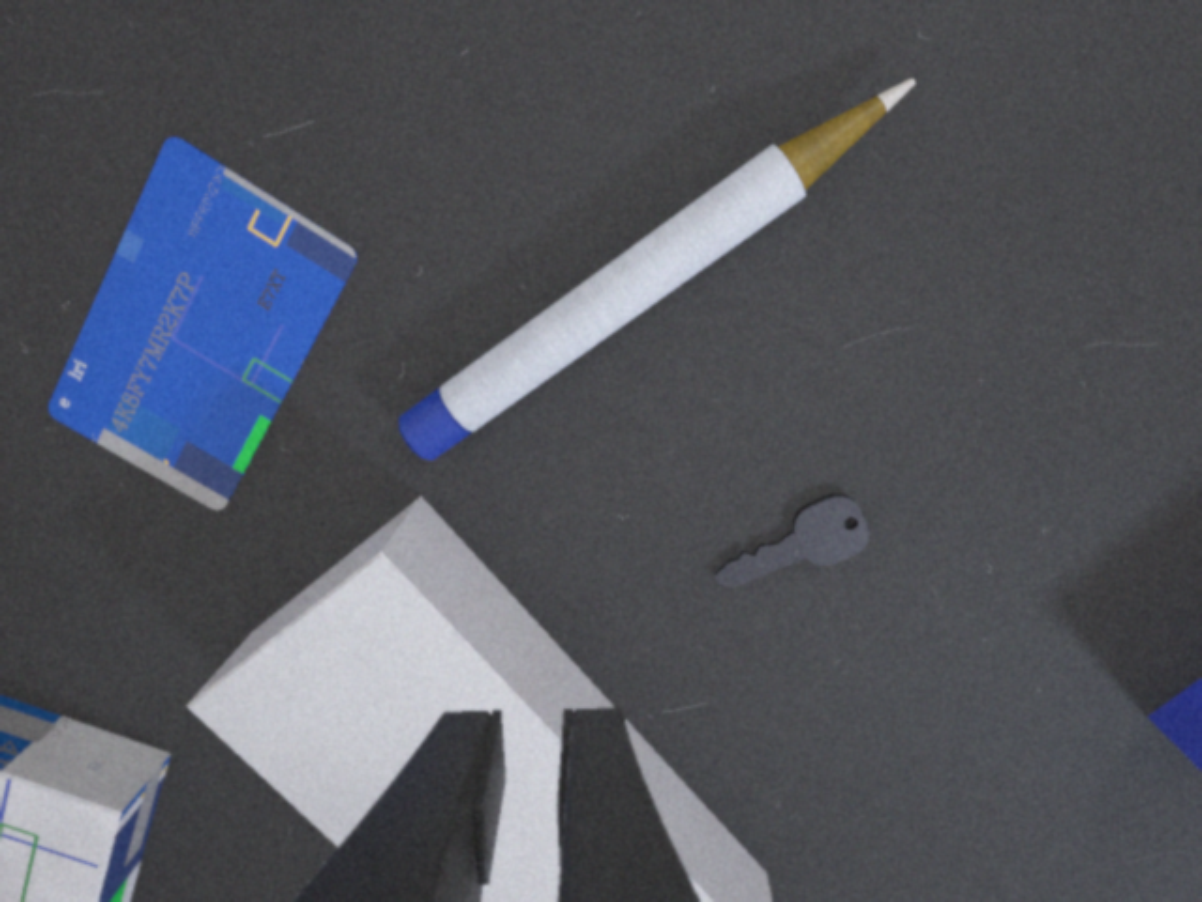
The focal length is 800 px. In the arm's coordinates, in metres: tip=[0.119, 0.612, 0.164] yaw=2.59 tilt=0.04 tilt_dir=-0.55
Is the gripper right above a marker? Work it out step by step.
Marker: at (635, 280)
Where the gripper would land: (584, 464)
Error right in the image ≈ 0.014 m
Error up in the image ≈ 0.051 m
Image right, in the arm's axes = (cos(yaw), sin(yaw)) = (cos(2.59), sin(2.59)) = (-0.852, 0.524)
Image up, in the arm's axes = (-sin(yaw), cos(yaw)) = (-0.524, -0.852)
Move = error right · image right + error up · image up = 0.014 · (-0.852, 0.524) + 0.051 · (-0.524, -0.852) = (-0.039, -0.036) m
Goal = tip + move = (0.119, 0.612) + (-0.039, -0.036) = (0.080, 0.576) m
Length of the move = √((-0.039)² + (-0.036)²) = 0.053 m
Lined up (within 0.02 m)? 0.053 ≥ 0.02, so no
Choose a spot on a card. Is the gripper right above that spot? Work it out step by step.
Card: at (200, 326)
Where the gripper would land: (584, 464)
Error right in the image ≈ -0.100 m
Error up in the image ≈ 0.041 m
Image right, in the arm's axes = (cos(yaw), sin(yaw)) = (cos(2.59), sin(2.59)) = (-0.852, 0.524)
Image up, in the arm's axes = (-sin(yaw), cos(yaw)) = (-0.524, -0.852)
Move = error right · image right + error up · image up = -0.100 · (-0.852, 0.524) + 0.041 · (-0.524, -0.852) = (0.064, -0.087) m
Goal = tip + move = (0.119, 0.612) + (0.064, -0.087) = (0.183, 0.525) m
Length of the move = √(0.064² + (-0.087)²) = 0.108 m
Lined up (within 0.02 m)? 0.108 ≥ 0.02, so no
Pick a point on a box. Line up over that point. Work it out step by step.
Box: at (421, 662)
Where the gripper would land: (584, 464)
Error right in the image ≈ -0.039 m
Error up in the image ≈ -0.038 m
Image right, in the arm's axes = (cos(yaw), sin(yaw)) = (cos(2.59), sin(2.59)) = (-0.852, 0.524)
Image up, in the arm's axes = (-sin(yaw), cos(yaw)) = (-0.524, -0.852)
Move = error right · image right + error up · image up = -0.039 · (-0.852, 0.524) + (-0.038) · (-0.524, -0.852) = (0.053, 0.012) m
Goal = tip + move = (0.119, 0.612) + (0.053, 0.012) = (0.172, 0.624) m
Length of the move = √(0.053² + 0.012²) = 0.054 m
Lined up before the move (within 0.02 m)? 0.054 ≥ 0.02, so no
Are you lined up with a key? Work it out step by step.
Key: at (804, 540)
Where the gripper would land: (584, 464)
Error right in the image ≈ 0.061 m
Error up in the image ≈ -0.021 m
Image right, in the arm's axes = (cos(yaw), sin(yaw)) = (cos(2.59), sin(2.59)) = (-0.852, 0.524)
Image up, in the arm's axes = (-sin(yaw), cos(yaw)) = (-0.524, -0.852)
Move = error right · image right + error up · image up = 0.061 · (-0.852, 0.524) + (-0.021) · (-0.524, -0.852) = (-0.041, 0.050) m
Goal = tip + move = (0.119, 0.612) + (-0.041, 0.050) = (0.078, 0.662) m
Length of the move = √((-0.041)² + 0.050²) = 0.065 m
Lined up (within 0.02 m)? 0.065 ≥ 0.02, so no
